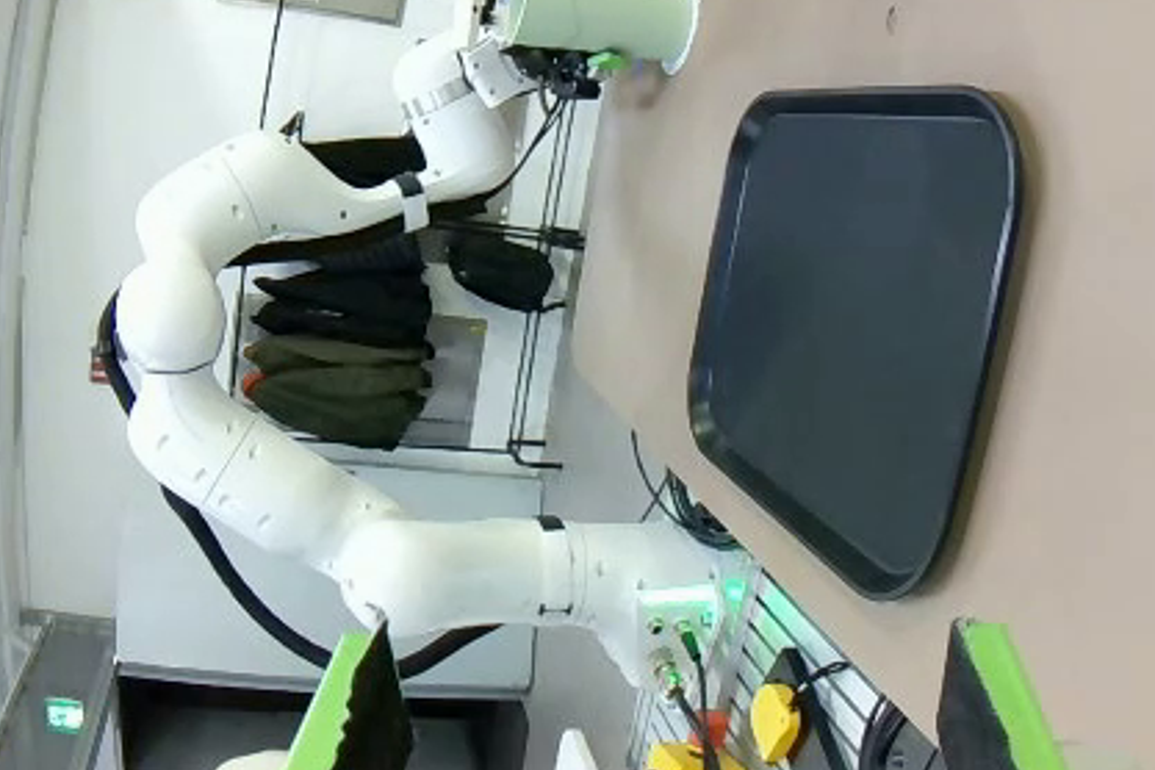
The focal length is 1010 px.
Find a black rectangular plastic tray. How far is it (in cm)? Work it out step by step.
Pixel: (868, 217)
Opposite edges: (806, 545), (893, 91)
Span in pixels = √((893 − 806)² + (545 − 91)²) = 462 px
Real span ≈ 26.4 cm
Distance = focal length × real span ÷ span in pixels = 1010 × 26.4 ÷ 462 = 57.7 cm
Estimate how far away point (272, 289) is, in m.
3.913
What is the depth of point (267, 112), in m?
3.992
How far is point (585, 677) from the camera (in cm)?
379.4
